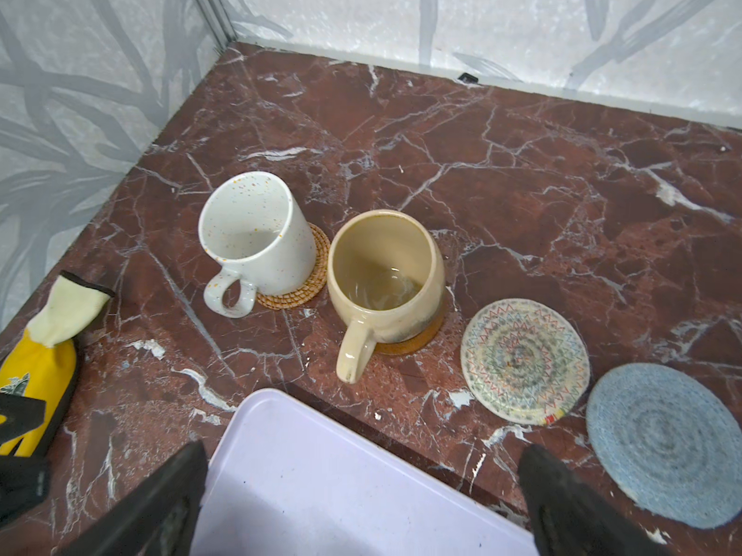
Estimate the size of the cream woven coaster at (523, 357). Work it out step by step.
Actual size ≈ 10.7 cm
Edge pixels: (486, 408), (560, 314)
Size in pixels = √((560 − 486)² + (408 − 314)²) = 120 px
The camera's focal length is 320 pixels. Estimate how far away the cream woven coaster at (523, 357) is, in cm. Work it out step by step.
Distance = focal length × actual size ÷ size in pixels = 320 × 10.7 ÷ 120 = 28.5 cm
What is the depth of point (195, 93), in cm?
53.1
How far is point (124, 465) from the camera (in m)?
0.319
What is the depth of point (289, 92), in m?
0.490
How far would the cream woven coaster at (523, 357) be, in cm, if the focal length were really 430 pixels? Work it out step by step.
Distance = focal length × actual size ÷ size in pixels = 430 × 10.7 ÷ 120 = 38.3 cm
